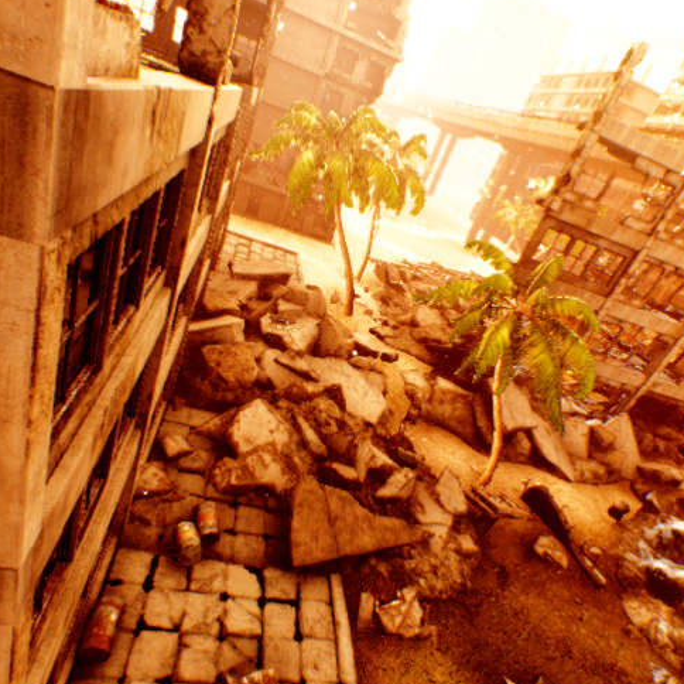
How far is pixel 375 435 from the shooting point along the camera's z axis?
1782 centimetres

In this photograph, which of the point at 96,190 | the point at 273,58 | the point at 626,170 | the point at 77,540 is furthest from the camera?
the point at 626,170

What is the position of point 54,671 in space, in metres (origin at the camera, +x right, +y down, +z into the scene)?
(-4.37, 5.02, 6.80)

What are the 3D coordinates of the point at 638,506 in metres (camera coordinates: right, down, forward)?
(12.83, 7.15, 19.77)

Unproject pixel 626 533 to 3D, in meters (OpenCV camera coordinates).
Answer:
(11.11, 7.49, 17.80)

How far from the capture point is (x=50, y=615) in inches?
203

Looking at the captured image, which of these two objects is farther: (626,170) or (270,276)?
(626,170)

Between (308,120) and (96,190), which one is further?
(308,120)

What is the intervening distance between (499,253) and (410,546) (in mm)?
9753

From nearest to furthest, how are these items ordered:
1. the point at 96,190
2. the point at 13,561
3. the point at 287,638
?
the point at 96,190, the point at 13,561, the point at 287,638

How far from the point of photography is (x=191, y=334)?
15356 millimetres

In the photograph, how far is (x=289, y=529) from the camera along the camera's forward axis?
11162 millimetres

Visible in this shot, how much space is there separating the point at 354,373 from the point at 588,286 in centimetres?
1131

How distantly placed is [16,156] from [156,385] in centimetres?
677

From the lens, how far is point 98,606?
8.32 m

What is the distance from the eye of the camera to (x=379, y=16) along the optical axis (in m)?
38.8

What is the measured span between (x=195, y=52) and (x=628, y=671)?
1776 cm

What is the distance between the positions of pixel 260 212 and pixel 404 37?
57.4 ft

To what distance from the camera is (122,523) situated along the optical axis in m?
9.67

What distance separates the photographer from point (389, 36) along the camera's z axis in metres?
38.5

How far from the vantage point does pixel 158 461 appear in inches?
472

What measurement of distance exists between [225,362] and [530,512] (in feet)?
39.4

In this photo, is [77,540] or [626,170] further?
[626,170]
